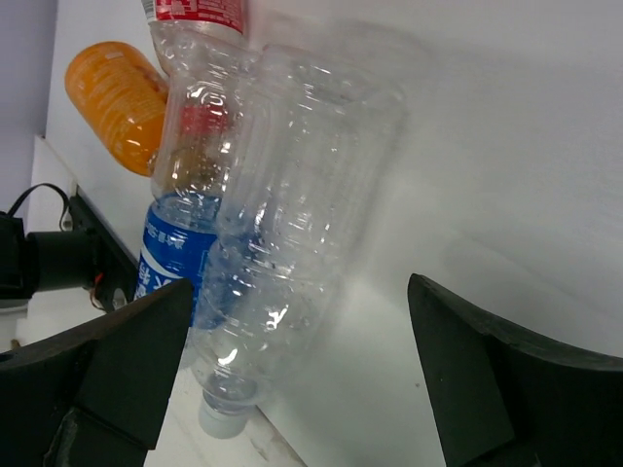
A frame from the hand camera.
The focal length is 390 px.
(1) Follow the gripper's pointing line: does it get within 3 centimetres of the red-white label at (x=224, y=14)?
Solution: No.
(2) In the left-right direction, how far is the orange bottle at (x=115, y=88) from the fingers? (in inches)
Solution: Left: 4.9 inches.
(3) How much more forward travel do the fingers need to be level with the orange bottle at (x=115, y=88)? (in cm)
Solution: ~15.5 centimetres.
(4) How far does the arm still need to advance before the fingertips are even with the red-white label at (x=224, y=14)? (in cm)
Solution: ~16.5 centimetres.
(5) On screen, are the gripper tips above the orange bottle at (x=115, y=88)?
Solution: No.
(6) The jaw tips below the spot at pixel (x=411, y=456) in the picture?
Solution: No.
